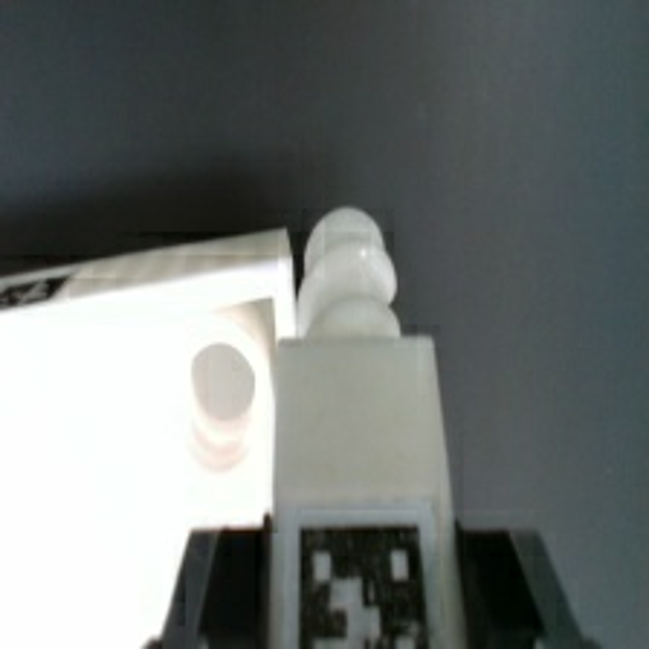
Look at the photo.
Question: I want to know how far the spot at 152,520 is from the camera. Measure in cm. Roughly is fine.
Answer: 17 cm

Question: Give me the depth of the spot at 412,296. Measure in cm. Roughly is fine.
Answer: 18 cm

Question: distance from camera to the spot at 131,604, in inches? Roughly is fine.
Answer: 7 in

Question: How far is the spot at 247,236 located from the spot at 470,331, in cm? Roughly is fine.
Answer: 9 cm

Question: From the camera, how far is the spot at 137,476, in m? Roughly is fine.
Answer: 0.17 m

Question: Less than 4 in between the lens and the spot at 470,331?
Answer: No

